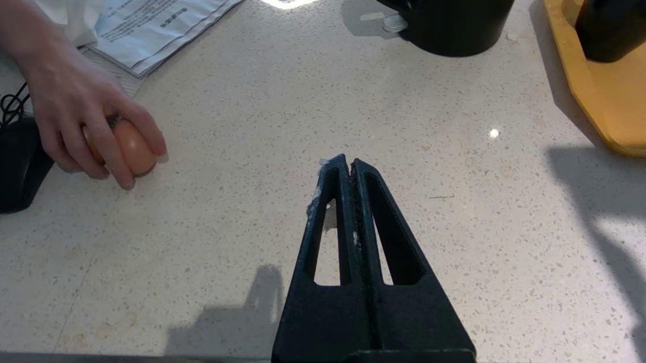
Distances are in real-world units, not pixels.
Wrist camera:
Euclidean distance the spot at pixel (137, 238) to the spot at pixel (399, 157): 11.0 inches
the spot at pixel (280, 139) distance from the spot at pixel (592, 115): 13.3 inches
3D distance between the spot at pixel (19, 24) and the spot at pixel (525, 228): 20.5 inches
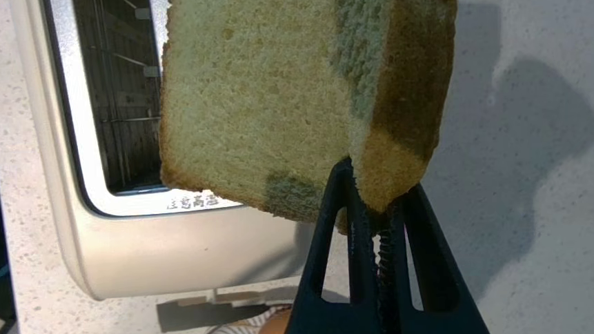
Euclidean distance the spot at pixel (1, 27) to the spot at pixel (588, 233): 20.0 inches
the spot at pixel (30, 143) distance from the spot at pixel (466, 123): 13.5 inches
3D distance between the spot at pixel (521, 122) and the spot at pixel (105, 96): 12.9 inches
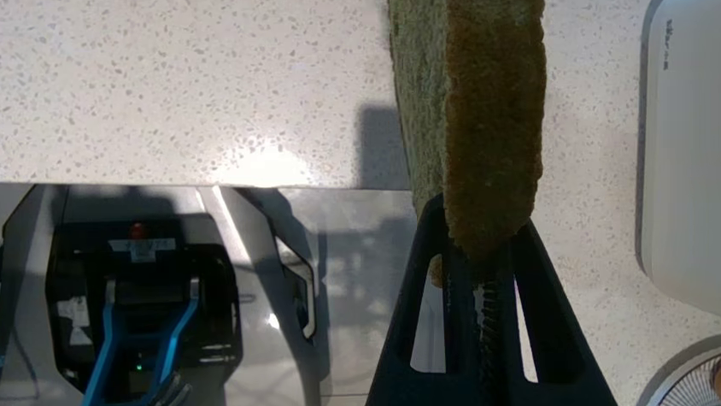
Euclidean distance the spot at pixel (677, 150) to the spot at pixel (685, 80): 1.8 inches
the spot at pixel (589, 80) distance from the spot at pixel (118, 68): 13.4 inches
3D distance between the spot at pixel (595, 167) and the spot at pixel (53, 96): 15.6 inches
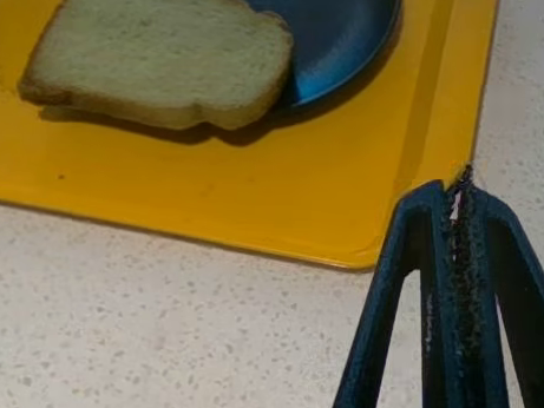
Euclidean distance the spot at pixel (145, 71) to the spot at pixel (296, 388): 7.5 inches
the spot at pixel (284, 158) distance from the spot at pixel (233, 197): 1.5 inches
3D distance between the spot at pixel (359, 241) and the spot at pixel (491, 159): 3.5 inches
